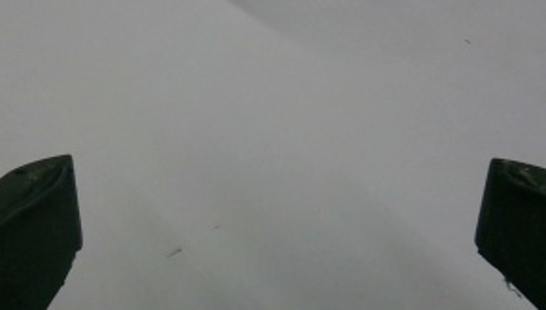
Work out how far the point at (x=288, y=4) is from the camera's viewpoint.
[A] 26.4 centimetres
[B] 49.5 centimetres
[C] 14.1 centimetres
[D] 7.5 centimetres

[A] 26.4 centimetres

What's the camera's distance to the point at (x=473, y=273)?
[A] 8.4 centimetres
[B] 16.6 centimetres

[B] 16.6 centimetres

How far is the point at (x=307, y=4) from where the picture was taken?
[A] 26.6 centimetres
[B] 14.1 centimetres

[A] 26.6 centimetres

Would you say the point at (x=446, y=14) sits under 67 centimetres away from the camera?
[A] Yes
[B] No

[A] Yes

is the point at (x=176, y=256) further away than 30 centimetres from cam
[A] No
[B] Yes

[A] No

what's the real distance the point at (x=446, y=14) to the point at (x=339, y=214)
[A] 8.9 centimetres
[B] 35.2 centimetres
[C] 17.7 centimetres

[C] 17.7 centimetres

